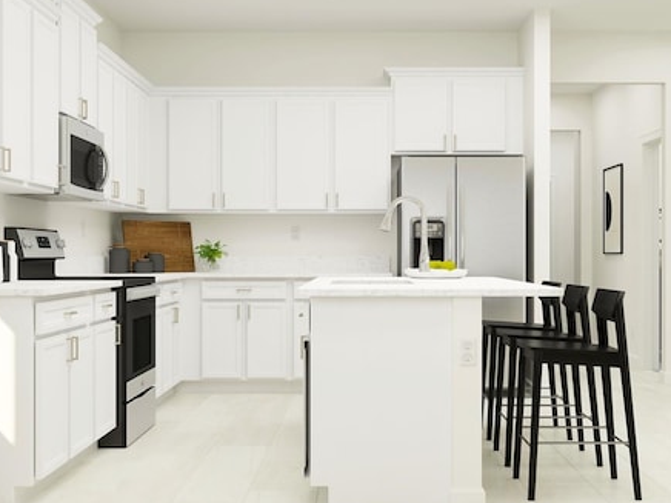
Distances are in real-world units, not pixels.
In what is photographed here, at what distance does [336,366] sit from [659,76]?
14.2 feet

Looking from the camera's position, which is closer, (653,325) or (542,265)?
(542,265)

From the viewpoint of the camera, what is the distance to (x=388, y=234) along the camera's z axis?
6.21 metres

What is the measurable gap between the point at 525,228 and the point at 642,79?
1697mm

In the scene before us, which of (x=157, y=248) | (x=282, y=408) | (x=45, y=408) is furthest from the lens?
(x=157, y=248)

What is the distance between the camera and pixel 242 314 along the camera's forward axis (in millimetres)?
5637

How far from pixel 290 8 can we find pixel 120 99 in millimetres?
1345

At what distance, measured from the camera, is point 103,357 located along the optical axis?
3.85 meters

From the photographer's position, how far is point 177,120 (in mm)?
5932

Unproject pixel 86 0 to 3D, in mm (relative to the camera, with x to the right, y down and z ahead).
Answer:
(-1686, -1703, 5466)

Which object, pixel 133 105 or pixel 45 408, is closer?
pixel 45 408

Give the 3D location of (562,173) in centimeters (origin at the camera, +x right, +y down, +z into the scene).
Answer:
(225, -78, 785)

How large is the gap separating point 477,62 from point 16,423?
172 inches

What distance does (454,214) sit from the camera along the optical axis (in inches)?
214

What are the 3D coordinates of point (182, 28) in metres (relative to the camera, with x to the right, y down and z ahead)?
(-1.17, -1.71, 6.13)

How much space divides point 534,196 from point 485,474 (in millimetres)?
2542

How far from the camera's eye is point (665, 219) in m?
6.16

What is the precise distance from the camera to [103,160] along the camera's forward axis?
458 centimetres

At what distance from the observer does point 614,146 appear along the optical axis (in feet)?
23.7

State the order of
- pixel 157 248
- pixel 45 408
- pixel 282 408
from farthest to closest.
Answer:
pixel 157 248
pixel 282 408
pixel 45 408

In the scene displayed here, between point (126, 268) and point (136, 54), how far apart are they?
1.75 meters

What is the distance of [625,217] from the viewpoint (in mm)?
6950
